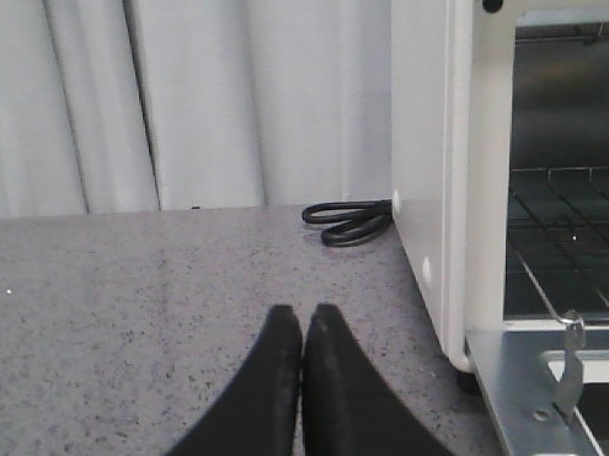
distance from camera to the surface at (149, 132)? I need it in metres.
Estimated at 0.595 m.

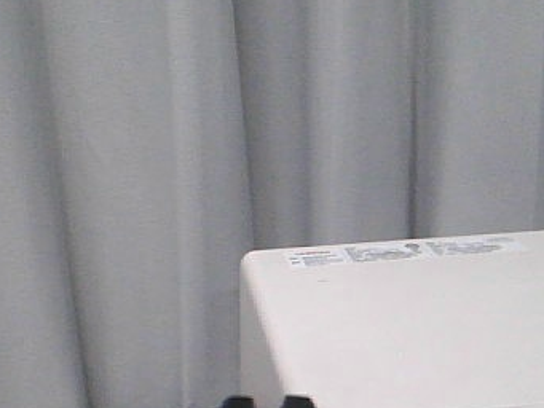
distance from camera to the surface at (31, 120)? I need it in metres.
Estimated at 0.580 m.

